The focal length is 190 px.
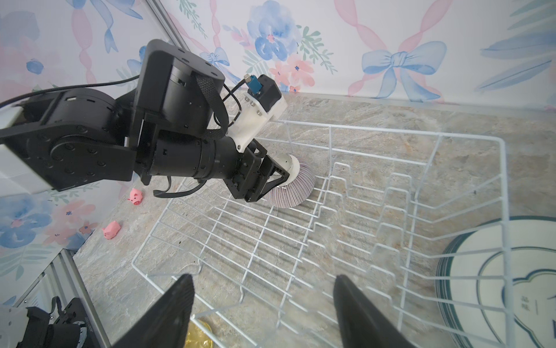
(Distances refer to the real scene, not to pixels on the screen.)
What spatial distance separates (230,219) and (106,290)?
0.344 meters

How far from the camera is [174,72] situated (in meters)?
0.166

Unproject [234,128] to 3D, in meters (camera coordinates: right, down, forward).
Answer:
(-0.039, -0.059, 0.269)

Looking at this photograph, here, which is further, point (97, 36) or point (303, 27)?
point (97, 36)

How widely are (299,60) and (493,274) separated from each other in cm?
52.3

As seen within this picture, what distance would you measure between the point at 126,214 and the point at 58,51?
0.430m

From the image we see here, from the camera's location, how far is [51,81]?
498 mm

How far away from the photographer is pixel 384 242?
12.37 inches

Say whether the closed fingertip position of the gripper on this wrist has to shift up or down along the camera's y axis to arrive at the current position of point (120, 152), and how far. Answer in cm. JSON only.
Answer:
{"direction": "up", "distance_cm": 6.8}

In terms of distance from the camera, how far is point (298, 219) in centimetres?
38.4

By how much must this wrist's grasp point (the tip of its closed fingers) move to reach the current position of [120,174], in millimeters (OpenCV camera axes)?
(-133, -50, 90)

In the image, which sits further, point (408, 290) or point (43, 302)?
point (43, 302)

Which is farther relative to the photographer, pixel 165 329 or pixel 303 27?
pixel 303 27

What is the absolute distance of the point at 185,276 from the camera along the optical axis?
9.2 centimetres

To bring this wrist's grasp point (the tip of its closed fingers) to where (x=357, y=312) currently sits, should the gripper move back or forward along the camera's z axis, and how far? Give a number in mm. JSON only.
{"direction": "back", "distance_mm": 23}

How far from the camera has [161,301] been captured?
0.075 metres

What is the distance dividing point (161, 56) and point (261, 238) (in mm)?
325

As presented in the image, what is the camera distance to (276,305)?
326 millimetres

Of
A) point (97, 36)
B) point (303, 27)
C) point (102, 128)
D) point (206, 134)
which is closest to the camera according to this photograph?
point (102, 128)

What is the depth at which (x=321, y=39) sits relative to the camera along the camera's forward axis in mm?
452

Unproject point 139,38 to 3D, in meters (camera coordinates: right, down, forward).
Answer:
(-0.396, -0.407, 0.625)

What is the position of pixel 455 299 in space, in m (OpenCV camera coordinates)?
(0.220, 0.134, 0.223)

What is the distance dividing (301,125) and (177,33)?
0.556 m

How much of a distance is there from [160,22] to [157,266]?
0.708 metres

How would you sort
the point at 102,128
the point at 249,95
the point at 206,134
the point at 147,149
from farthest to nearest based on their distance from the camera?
1. the point at 249,95
2. the point at 206,134
3. the point at 147,149
4. the point at 102,128

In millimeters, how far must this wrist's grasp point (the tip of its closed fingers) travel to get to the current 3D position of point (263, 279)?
258

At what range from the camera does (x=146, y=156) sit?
0.658 ft
